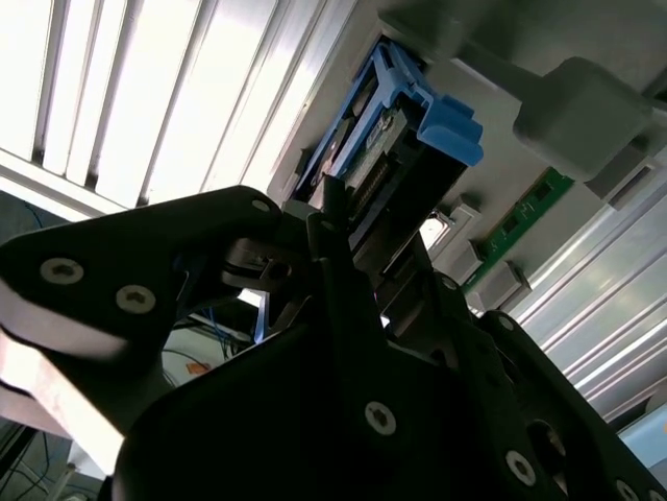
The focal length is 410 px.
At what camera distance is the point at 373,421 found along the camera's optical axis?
0.209 feet

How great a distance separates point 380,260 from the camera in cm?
13.6

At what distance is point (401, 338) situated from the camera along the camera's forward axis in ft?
0.400

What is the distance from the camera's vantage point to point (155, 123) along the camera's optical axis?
28.2 centimetres

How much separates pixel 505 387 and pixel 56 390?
8.2 centimetres

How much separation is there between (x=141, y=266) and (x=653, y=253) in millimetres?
361

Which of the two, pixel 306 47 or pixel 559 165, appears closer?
pixel 559 165

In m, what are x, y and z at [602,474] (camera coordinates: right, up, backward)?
(0.053, -0.044, -0.080)

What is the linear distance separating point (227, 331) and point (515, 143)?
1.062 metres

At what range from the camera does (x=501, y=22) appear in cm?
22.8

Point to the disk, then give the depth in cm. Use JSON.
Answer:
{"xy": [377, 168], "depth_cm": 13.4}

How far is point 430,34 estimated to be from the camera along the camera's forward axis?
234 mm

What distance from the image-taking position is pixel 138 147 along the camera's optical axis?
0.292m

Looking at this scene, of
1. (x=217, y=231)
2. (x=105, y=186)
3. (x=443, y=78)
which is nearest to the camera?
(x=217, y=231)

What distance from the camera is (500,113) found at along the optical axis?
0.828 feet

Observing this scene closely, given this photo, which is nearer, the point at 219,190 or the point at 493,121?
the point at 219,190

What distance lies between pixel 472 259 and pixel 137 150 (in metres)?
0.251

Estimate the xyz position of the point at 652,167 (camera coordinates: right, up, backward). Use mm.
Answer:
(192, 48, -244)
